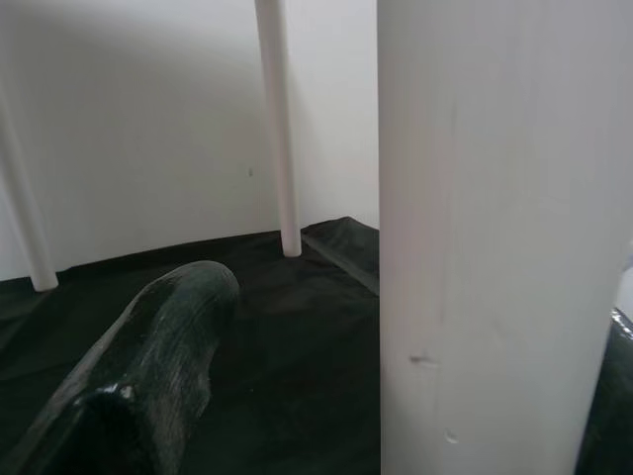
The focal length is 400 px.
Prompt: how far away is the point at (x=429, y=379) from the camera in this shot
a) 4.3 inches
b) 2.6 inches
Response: b) 2.6 inches

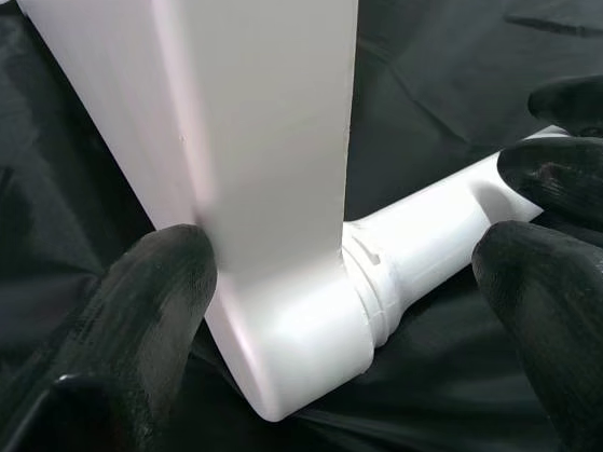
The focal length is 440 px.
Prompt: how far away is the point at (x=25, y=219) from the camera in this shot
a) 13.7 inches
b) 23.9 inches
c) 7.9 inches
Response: c) 7.9 inches

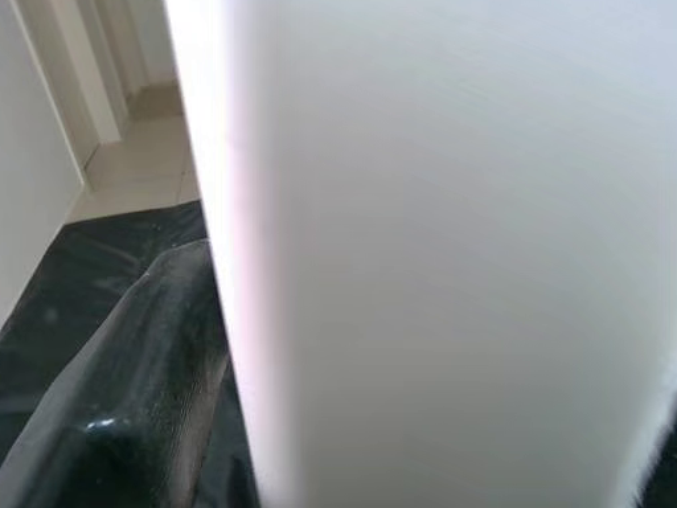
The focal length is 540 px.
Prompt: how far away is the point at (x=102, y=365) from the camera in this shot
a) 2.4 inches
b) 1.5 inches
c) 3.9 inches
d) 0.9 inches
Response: a) 2.4 inches

